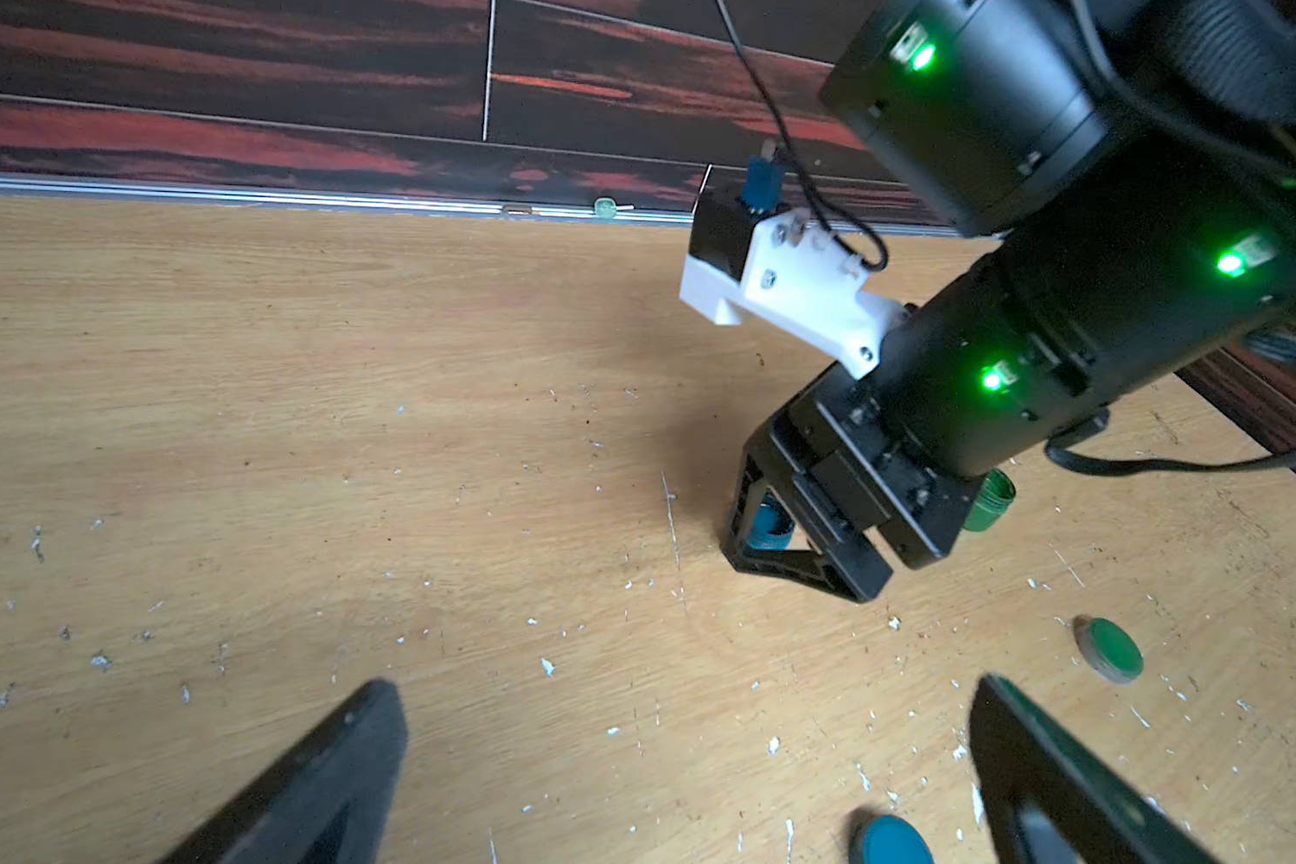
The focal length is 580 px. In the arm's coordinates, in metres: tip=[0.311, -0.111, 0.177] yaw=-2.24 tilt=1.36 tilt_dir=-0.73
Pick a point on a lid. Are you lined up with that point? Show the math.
Lid: at (891, 852)
Where the gripper would land, going straight down: below the image
Gap right in the image ~ 0.138 m
Gap up in the image ~ 0.025 m
Image right, in the arm's axes = (cos(yaw), sin(yaw)) = (cos(-2.24), sin(-2.24)) = (-0.620, -0.784)
Image up, in the arm's axes = (-sin(yaw), cos(yaw)) = (0.784, -0.620)
Move = gap right * image right + gap up * image up = 0.138 * (-0.620, -0.784) + 0.025 * (0.784, -0.620) = (-0.066, -0.124) m
Target = tip + move = (0.311, -0.111) + (-0.066, -0.124) = (0.245, -0.235) m
Distance to move = sqrt((-0.066)**2 + (-0.124)**2) = 0.140 m
Lined up (within 0.02 m)? 0.140 >= 0.02, so no
